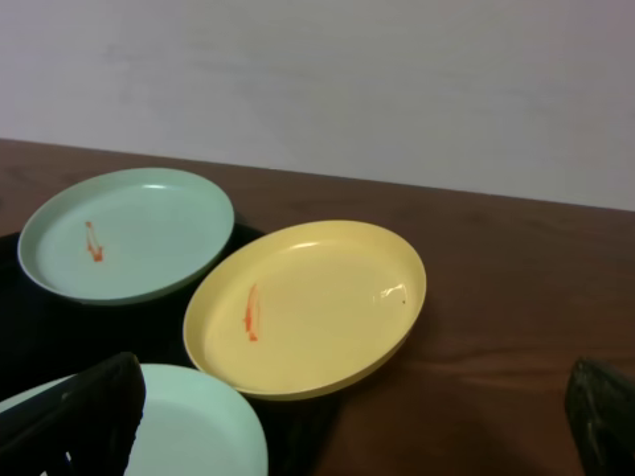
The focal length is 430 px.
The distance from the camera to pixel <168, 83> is 603 mm.
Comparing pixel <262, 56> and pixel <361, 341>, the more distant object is pixel <262, 56>.
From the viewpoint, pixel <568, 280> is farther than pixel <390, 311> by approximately 87 mm.
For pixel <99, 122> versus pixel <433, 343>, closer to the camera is pixel <433, 343>.
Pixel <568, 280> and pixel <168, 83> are 555 mm apart.
